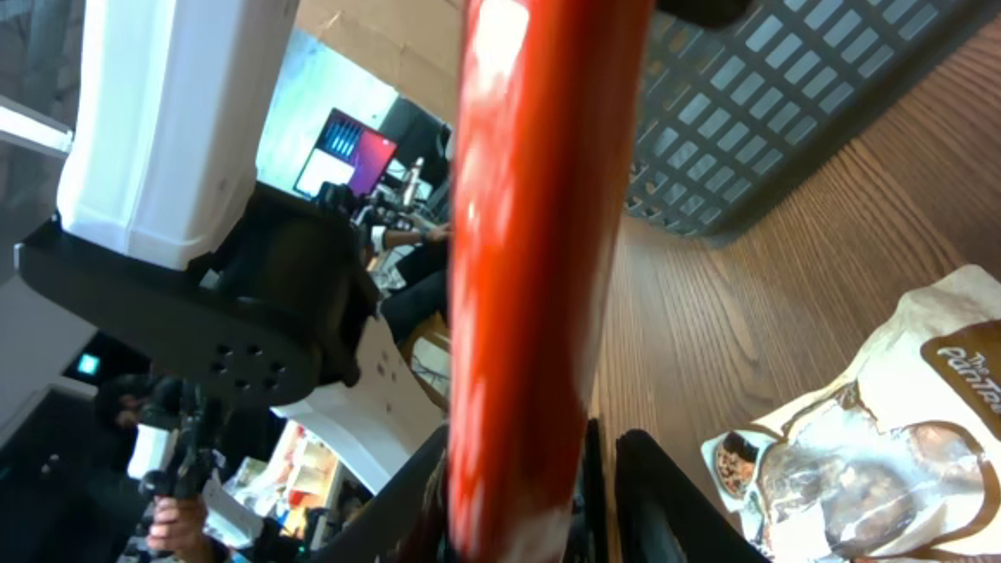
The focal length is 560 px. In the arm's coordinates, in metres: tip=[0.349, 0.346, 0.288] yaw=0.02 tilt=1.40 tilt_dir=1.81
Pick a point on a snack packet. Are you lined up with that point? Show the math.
Snack packet: at (929, 460)
Spot straight below the gripper: below the image
Offset right in the image ≈ -0.020 m
Offset up in the image ≈ 0.103 m
Image right, in the arm's axes = (cos(yaw), sin(yaw)) = (cos(0.02), sin(0.02)) = (1.000, 0.020)
Image up, in the arm's axes = (-sin(yaw), cos(yaw)) = (-0.020, 1.000)
Move = offset right * image right + offset up * image up = -0.020 * (1.000, 0.020) + 0.103 * (-0.020, 1.000) = (-0.022, 0.103) m
New position = tip + move = (0.349, 0.346) + (-0.022, 0.103) = (0.327, 0.449) m
Length of the move = sqrt((-0.022)^2 + 0.103^2) = 0.105 m
Lined up (within 0.02 m)? 0.105 >= 0.02, so no
